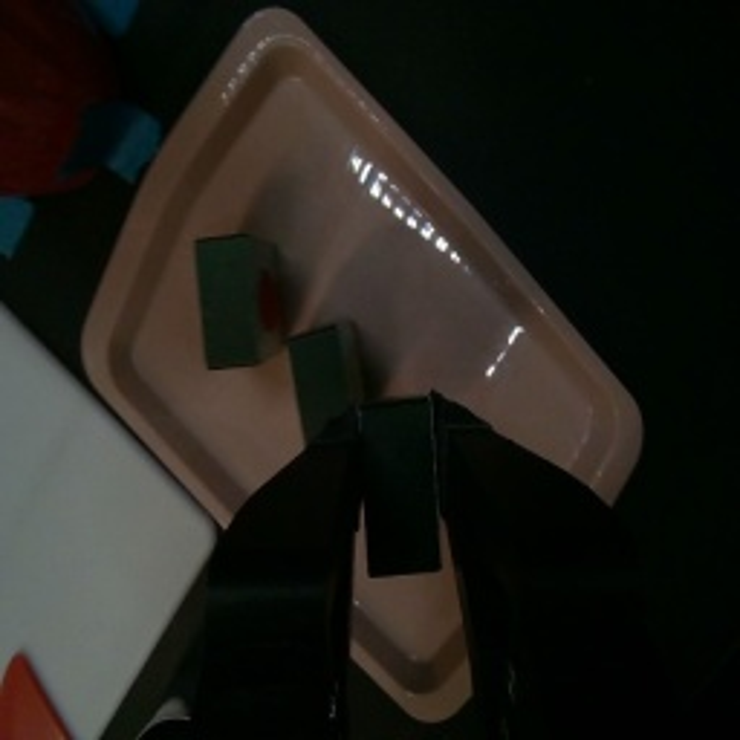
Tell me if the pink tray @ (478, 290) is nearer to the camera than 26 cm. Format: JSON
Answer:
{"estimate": true}
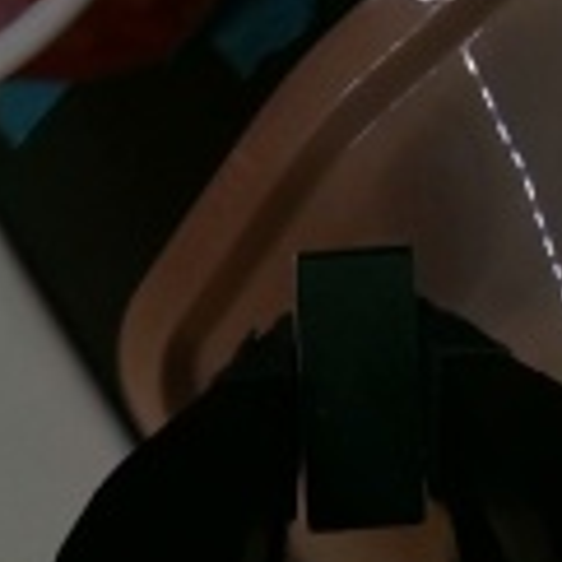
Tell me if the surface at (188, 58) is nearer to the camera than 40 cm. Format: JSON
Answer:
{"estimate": true}
